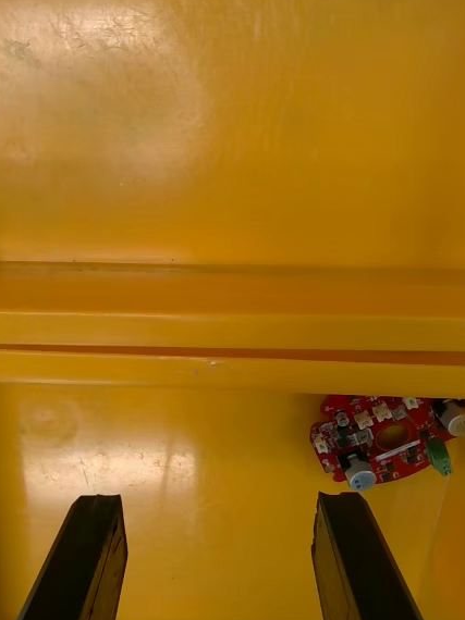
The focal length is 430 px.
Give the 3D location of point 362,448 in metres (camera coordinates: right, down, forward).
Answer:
(0.076, 0.082, 0.254)

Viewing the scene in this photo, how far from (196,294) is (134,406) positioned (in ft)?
0.325

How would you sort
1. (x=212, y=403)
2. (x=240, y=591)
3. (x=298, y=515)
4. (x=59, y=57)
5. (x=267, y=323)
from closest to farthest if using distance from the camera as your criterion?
(x=267, y=323)
(x=59, y=57)
(x=212, y=403)
(x=298, y=515)
(x=240, y=591)

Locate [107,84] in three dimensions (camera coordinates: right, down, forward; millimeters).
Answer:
(-60, -107, 200)

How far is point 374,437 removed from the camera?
10.03 inches

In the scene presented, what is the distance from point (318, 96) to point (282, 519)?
10.02 inches

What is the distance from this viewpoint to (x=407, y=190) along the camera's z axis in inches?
8.61

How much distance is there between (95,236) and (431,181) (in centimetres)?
17.5

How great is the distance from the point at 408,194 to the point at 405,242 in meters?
0.025

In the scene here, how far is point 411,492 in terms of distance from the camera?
0.282 meters

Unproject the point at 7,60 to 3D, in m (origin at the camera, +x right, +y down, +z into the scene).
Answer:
(-0.106, -0.117, 0.195)

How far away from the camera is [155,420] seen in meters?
0.258

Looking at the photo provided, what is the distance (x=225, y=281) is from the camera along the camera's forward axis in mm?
213

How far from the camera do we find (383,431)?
256 millimetres

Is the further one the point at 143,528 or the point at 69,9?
the point at 143,528

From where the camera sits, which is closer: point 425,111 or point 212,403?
point 425,111

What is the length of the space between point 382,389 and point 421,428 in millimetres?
94

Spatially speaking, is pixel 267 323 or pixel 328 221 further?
pixel 328 221

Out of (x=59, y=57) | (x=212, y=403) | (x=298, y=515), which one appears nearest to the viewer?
(x=59, y=57)

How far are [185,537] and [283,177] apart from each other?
23.9cm

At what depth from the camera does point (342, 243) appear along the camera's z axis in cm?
22.7

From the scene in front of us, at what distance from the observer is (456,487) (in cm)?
27.2

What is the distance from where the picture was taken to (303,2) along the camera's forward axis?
19.1 centimetres
